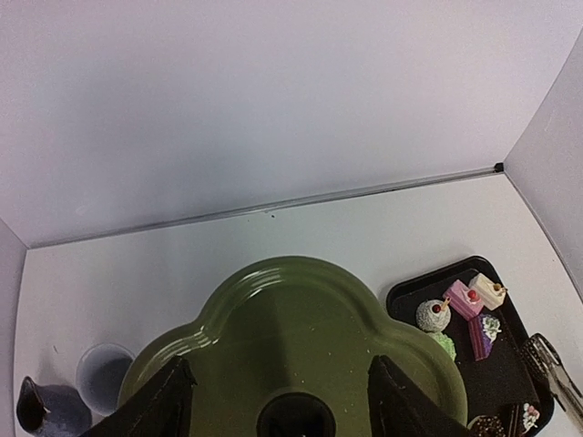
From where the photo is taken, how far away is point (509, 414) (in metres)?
0.33

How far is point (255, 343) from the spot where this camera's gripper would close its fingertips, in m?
0.09

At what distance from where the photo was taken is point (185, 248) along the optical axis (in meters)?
0.49

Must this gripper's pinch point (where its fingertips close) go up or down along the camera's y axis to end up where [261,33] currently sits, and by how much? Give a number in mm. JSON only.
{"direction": "up", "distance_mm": 259}

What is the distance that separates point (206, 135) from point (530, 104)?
0.70 meters

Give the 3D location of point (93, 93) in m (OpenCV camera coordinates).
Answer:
(-0.229, -0.144, 0.307)

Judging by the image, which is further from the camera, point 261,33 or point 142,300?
point 142,300

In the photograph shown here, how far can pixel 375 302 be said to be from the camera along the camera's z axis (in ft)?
0.61

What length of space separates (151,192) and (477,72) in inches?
23.15

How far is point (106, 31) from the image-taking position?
255 mm

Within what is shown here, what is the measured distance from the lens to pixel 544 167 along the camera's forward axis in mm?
570

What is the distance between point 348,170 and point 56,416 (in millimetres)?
595

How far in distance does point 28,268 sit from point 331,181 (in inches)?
23.30

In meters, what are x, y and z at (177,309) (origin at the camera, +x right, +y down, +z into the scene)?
(-0.156, 0.143, 0.424)

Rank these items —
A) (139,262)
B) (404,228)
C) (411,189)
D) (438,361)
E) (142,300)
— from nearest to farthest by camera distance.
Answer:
(438,361) → (142,300) → (139,262) → (404,228) → (411,189)

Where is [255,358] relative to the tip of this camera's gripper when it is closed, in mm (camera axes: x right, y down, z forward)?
(-17, 35, 81)

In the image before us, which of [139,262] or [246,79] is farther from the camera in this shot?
[139,262]

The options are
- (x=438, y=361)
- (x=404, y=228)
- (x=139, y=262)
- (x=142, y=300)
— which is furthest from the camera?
(x=404, y=228)

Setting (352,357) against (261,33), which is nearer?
(352,357)

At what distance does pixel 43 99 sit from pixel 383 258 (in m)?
0.56

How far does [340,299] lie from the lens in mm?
192

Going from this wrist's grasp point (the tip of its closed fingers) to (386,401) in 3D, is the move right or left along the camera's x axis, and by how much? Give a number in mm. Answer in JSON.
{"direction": "right", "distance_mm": 30}

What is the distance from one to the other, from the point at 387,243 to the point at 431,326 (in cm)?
16.6

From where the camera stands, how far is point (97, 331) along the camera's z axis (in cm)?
38.6

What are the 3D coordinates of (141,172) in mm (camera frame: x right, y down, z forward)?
(-211, -60, 427)

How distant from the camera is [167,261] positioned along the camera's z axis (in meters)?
0.47

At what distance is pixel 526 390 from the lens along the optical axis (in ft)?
1.16
